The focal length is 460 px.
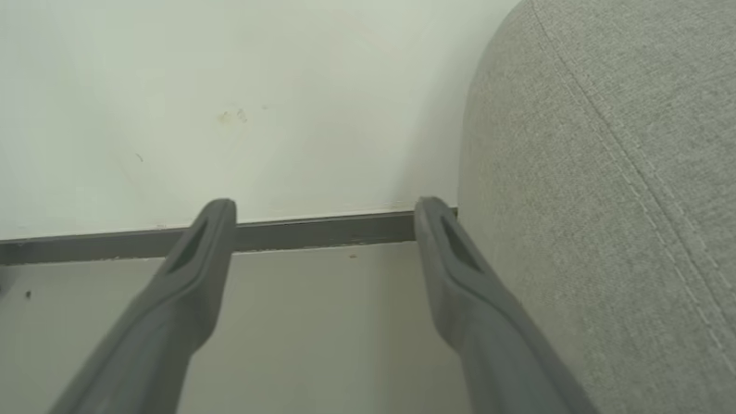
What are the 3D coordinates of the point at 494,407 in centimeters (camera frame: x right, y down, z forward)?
(1.8, 2.9, 6.8)

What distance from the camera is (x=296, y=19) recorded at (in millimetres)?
372

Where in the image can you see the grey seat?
[722, 156]

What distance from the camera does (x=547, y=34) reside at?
239 millimetres

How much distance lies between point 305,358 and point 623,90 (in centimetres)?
39.1

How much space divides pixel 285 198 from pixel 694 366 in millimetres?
448

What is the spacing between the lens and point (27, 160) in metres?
0.496

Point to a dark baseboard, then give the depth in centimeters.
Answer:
[305, 234], 55.7 centimeters

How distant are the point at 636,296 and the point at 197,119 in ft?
1.380

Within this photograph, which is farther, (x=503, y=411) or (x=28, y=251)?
(x=28, y=251)

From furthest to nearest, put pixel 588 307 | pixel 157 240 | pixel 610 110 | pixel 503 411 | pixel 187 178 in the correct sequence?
pixel 157 240 → pixel 187 178 → pixel 610 110 → pixel 588 307 → pixel 503 411

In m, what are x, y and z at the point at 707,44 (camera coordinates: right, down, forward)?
(0.132, -0.063, 0.172)

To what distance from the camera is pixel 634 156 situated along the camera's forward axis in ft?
0.521

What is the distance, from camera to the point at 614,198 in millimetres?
158

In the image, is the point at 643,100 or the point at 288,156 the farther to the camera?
the point at 288,156

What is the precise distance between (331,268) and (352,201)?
0.087 metres

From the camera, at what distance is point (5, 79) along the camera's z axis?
41.9 cm

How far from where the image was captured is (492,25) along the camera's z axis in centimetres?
37.1

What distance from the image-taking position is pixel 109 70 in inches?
16.17
